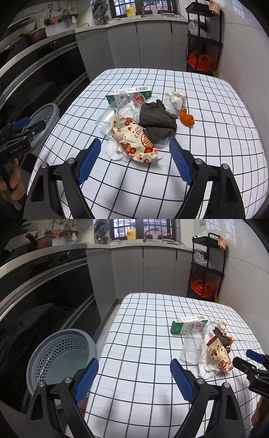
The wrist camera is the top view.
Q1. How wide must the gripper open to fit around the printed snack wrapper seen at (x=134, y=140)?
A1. About 0.045 m

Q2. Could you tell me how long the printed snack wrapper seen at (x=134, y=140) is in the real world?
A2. About 0.095 m

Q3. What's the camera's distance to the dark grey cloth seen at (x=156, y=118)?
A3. About 0.200 m

